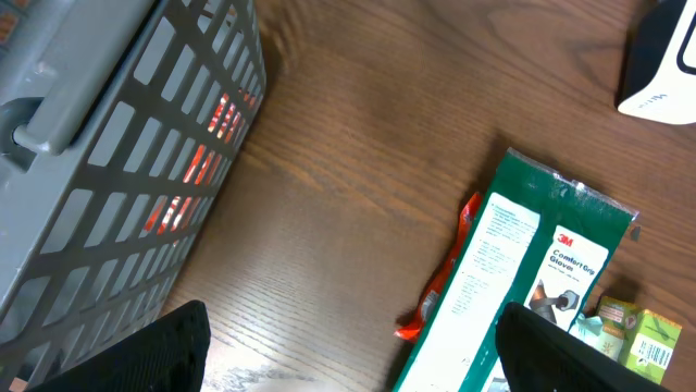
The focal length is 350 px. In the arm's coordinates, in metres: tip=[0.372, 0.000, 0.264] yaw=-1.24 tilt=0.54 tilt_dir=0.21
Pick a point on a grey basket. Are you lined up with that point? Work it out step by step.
Grey basket: at (107, 197)
Spot straight below the gripper: (330, 250)
Gap right in the image ≈ -0.098 m
Gap up in the image ≈ 0.037 m
Image right, in the arm's axes = (cos(yaw), sin(yaw)) = (cos(-1.24), sin(-1.24)) = (0.325, -0.946)
Image up, in the arm's axes = (-sin(yaw), cos(yaw)) = (0.946, 0.325)
Move = gap right · image right + gap up · image up = -0.098 · (0.325, -0.946) + 0.037 · (0.946, 0.325) = (0.003, 0.105) m
Target = tip + move = (0.372, 0.000) + (0.003, 0.105) = (0.375, 0.105) m
Length of the move = √(0.003² + 0.105²) = 0.105 m
Lined up (within 0.02 m)? 0.105 ≥ 0.02, so no
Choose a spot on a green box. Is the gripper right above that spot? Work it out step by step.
Green box: at (654, 331)
Spot straight below the gripper: (330, 250)
Gap right in the image ≈ 0.295 m
Gap up in the image ≈ -0.068 m
Image right, in the arm's axes = (cos(yaw), sin(yaw)) = (cos(-1.24), sin(-1.24)) = (0.325, -0.946)
Image up, in the arm's axes = (-sin(yaw), cos(yaw)) = (0.946, 0.325)
Move = gap right · image right + gap up · image up = 0.295 · (0.325, -0.946) + (-0.068) · (0.946, 0.325) = (0.032, -0.301) m
Target = tip + move = (0.372, 0.000) + (0.032, -0.301) = (0.404, -0.301) m
Length of the move = √(0.032² + (-0.301)²) = 0.303 m
Lined up (within 0.02 m)? 0.303 ≥ 0.02, so no
